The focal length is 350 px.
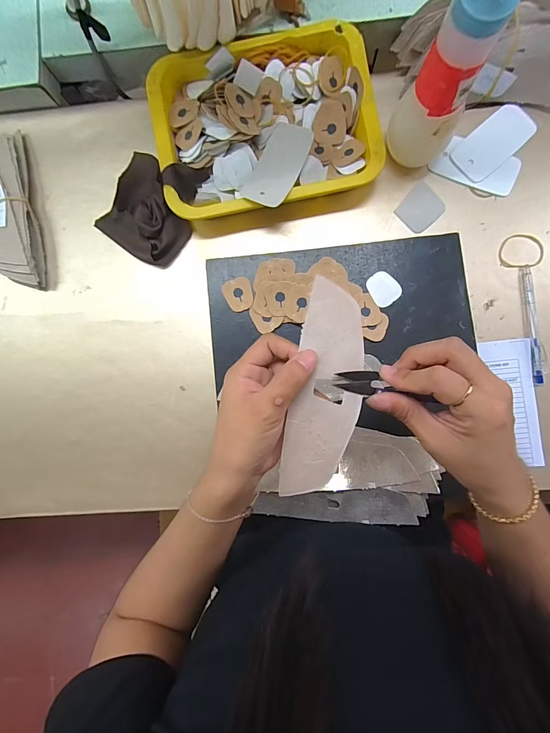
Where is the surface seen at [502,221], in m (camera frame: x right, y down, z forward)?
(0.277, -0.176, 0.427)

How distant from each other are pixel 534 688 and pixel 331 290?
0.849 ft

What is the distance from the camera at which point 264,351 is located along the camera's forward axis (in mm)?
268

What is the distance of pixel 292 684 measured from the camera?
189 mm

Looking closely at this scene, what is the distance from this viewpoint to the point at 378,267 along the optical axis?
1.345 ft

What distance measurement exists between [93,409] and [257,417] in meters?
0.300

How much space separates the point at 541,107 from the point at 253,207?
0.367 m

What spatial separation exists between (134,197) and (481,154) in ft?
1.402

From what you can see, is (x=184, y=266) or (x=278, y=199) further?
(x=184, y=266)

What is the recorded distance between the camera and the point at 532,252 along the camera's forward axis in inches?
16.53

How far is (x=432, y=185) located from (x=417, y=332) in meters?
0.188

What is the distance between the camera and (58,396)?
0.448 metres

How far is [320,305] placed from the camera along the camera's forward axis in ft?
0.885

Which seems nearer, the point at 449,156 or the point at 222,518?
the point at 222,518

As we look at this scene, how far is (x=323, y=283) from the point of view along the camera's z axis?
0.279m

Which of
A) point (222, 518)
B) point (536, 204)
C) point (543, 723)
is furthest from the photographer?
point (536, 204)

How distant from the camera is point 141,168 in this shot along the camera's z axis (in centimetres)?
43.8

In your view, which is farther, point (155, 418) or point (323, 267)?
point (155, 418)

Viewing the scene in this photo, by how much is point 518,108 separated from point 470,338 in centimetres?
28.8

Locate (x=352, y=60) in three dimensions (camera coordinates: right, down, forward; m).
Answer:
(0.089, -0.351, 0.402)

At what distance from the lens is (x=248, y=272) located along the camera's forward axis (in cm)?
41.7

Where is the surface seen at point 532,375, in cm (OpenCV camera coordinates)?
(30.4, 1.0, 41.4)

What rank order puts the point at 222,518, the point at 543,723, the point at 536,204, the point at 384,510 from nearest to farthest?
the point at 543,723
the point at 222,518
the point at 384,510
the point at 536,204
